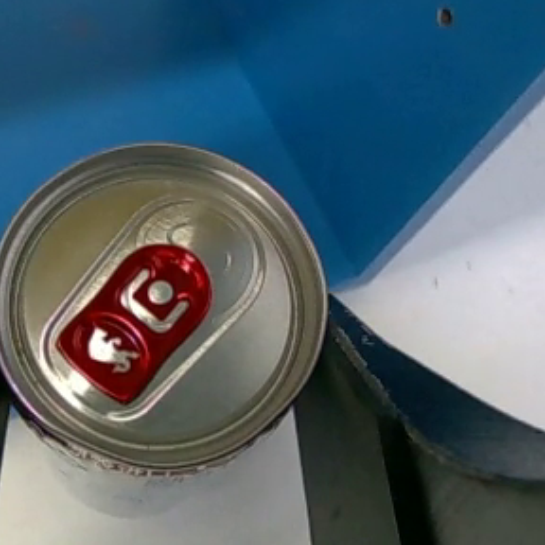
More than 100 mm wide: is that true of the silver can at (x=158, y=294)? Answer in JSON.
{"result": false}
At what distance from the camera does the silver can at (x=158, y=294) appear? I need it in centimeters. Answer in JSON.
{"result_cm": 11.1}
